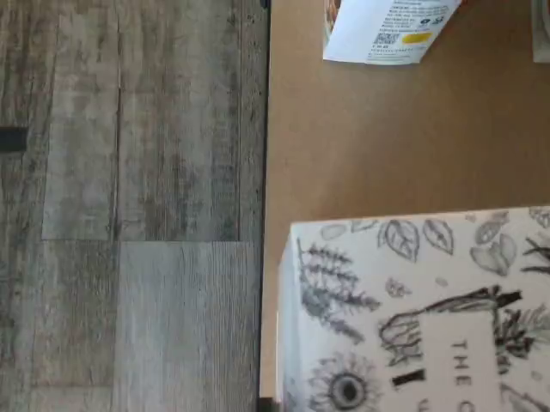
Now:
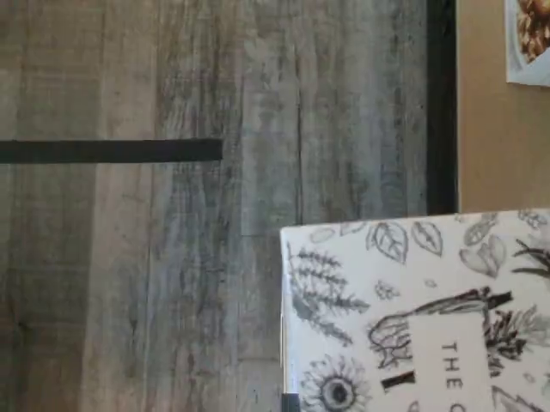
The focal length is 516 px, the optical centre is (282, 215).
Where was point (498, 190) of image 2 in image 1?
[310, 181]
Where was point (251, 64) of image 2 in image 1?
[66, 42]
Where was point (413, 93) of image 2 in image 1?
[252, 78]
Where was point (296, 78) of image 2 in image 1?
[118, 59]
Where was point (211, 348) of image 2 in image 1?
[1, 372]
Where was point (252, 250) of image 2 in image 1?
[55, 255]
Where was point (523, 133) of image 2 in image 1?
[340, 116]
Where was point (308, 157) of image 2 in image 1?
[127, 148]
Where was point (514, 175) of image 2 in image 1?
[328, 164]
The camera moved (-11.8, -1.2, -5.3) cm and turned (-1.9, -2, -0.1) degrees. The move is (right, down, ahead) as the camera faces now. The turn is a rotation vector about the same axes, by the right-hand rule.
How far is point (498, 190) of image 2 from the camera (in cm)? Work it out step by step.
Same point in image 1: (310, 181)
Lens distortion: small
Without the rotation = (310, 181) rotated by (1.9, 2, 0.1) degrees = (328, 164)
Shift in x = 328 - 498 = -170 px
Pixels from centre = 328 - 282 = 46 px
Depth = (focal length × move right - pixels from centre × move ahead) / shift = (516 × (-11.8) - 46 × (-5.3)) / (-170) = (-6088.8 - (-243.8)) / (-170) = -5845 / (-170) = 34.4 cm
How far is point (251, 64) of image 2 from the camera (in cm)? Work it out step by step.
Same point in image 1: (66, 42)
Lens distortion: small
Without the rotation = (66, 42) rotated by (1.9, 2, 0.1) degrees = (85, 25)
Shift in x = 85 - 251 = -166 px
Pixels from centre = 85 - 282 = -197 px
Depth = (focal length × move right - pixels from centre × move ahead) / shift = (516 × (-11.8) - (-197) × (-5.3)) / (-166) = (-6088.8 - 1044.1) / (-166) = -7132.9 / (-166) = 43.0 cm
